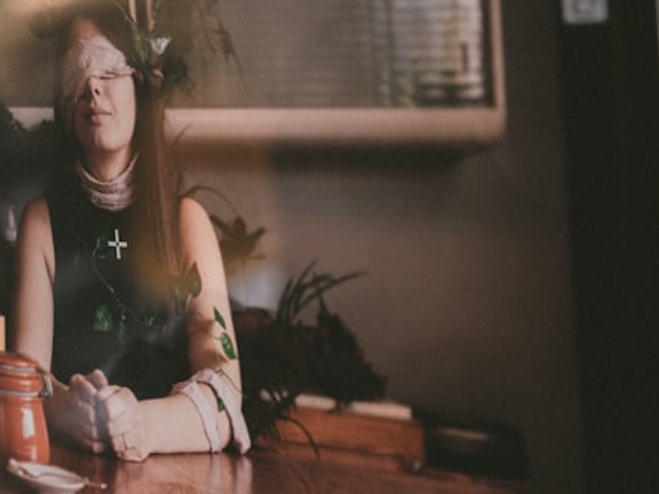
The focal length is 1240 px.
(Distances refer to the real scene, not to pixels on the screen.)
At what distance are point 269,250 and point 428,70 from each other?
5.4 inches

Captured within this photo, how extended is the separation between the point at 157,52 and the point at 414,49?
6.3 inches

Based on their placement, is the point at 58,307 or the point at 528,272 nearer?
the point at 528,272

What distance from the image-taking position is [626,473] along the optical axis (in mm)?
622

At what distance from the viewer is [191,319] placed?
0.73 meters

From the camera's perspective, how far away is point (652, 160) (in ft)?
1.98

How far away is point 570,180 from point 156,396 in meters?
0.28

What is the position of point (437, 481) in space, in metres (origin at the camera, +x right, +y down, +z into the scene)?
(0.06, 0.13, 0.67)

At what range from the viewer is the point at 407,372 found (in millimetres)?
677

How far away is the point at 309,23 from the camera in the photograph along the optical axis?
680 mm

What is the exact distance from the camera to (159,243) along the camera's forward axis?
29.1 inches

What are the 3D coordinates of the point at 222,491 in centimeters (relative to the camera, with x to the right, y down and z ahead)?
(-6, 15, 73)

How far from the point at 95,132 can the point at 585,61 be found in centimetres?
30

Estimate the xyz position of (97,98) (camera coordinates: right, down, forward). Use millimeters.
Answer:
(-141, -91, 749)

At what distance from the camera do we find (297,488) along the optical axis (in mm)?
712

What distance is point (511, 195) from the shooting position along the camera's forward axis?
2.09 feet

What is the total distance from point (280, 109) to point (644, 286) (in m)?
0.22

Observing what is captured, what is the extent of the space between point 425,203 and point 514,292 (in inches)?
2.6

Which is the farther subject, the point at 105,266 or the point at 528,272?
the point at 105,266

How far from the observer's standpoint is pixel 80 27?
2.46 ft
